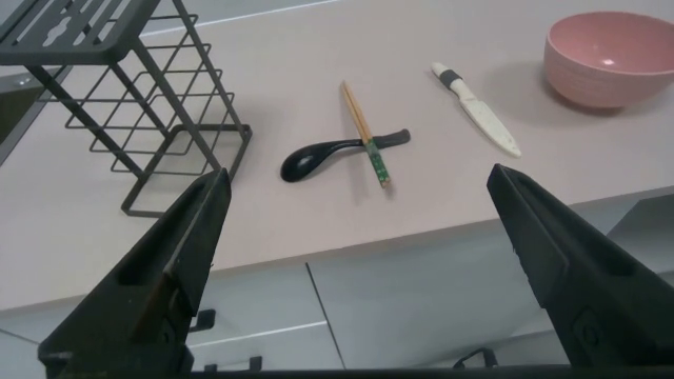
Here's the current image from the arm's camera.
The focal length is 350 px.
1. Where along the depth axis is pixel (399, 154), counting from the camera? Answer in mm.
411
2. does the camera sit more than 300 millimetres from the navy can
No navy can in view.
3. Give a pixel on the spoon, and its distance along the optical axis in mm.
(305, 162), 386 millimetres
4. Is pixel (423, 48) less than 400 millimetres out from the lens?
Nope.
